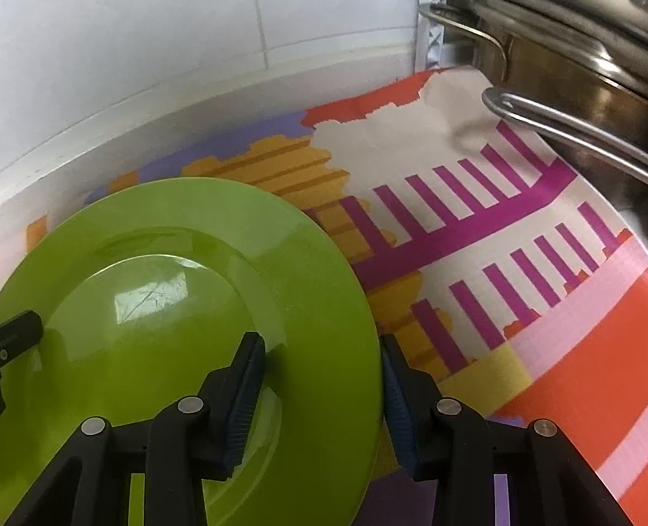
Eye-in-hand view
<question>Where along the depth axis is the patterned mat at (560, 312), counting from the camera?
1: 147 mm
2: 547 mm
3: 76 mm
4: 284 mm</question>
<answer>1</answer>
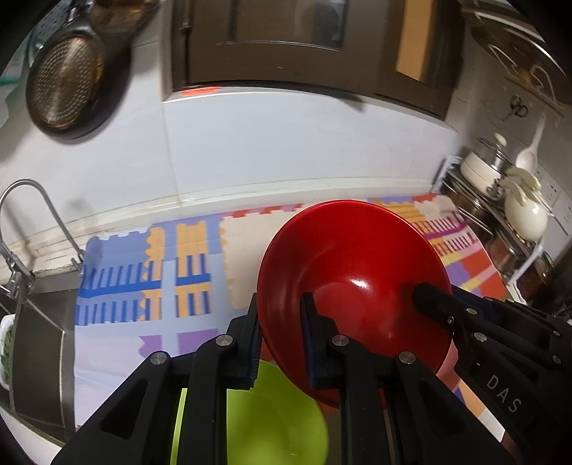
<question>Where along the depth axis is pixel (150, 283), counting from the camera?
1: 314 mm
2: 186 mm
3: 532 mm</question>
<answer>1</answer>
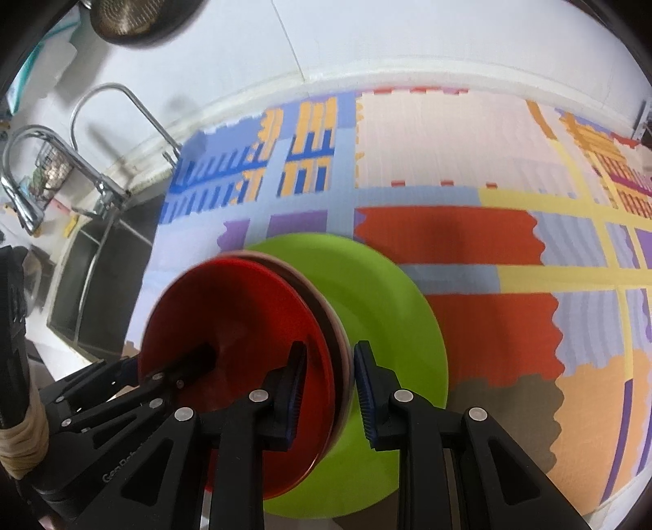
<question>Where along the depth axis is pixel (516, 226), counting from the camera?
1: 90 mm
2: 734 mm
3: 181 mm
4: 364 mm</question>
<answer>3</answer>
